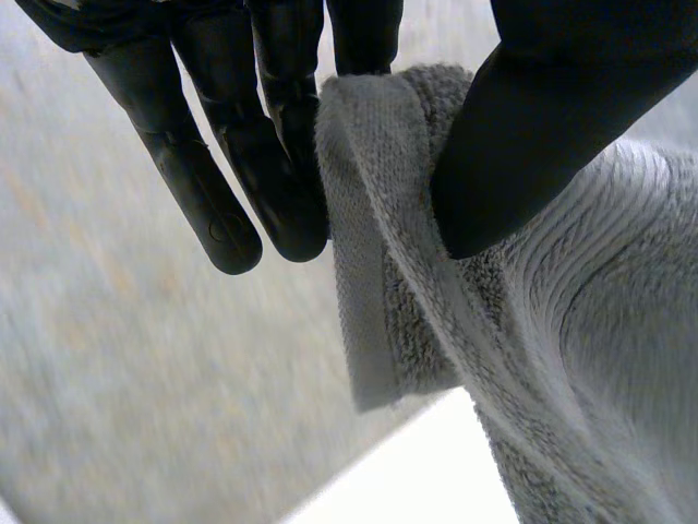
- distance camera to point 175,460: 0.619 m
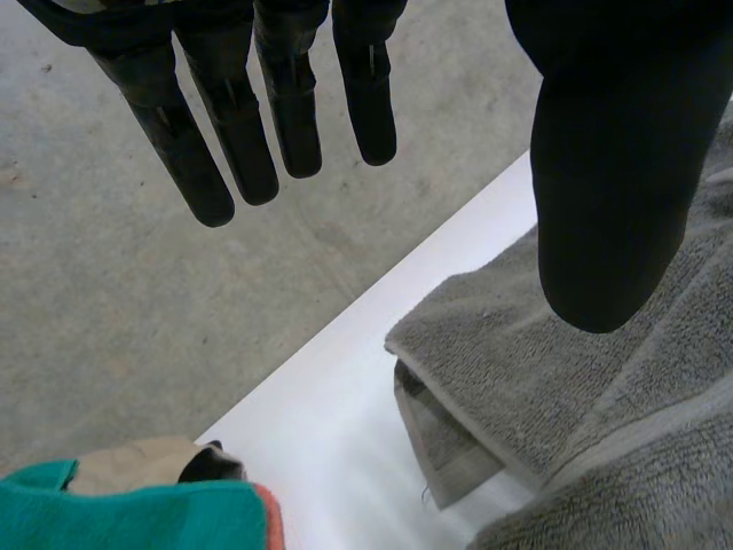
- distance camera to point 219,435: 0.607 m
